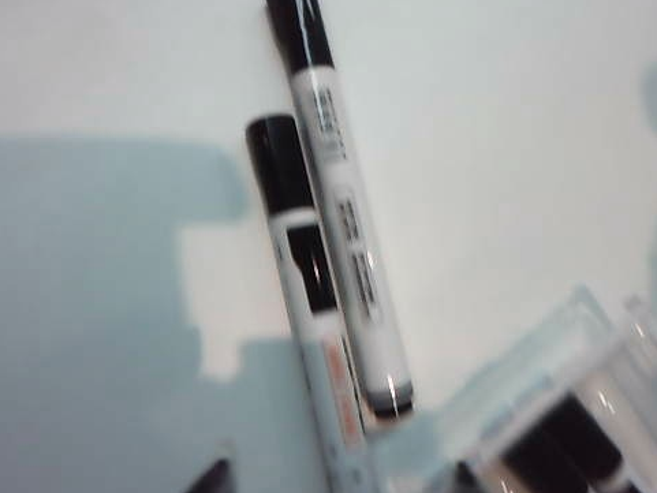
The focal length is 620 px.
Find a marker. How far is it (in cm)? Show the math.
Position in the image: (339, 191)
Opposite edges: (316, 203), (364, 191)
Apparent span = √((364 - 316)² + (203 - 191)²) = 49 px
Real span ≈ 1.6 cm
Distance = focal length · real span / apparent span = 620 · 1.6 / 49 = 20.2 cm
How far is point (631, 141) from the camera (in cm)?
24.2
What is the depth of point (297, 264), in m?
0.190
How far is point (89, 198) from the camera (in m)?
0.190
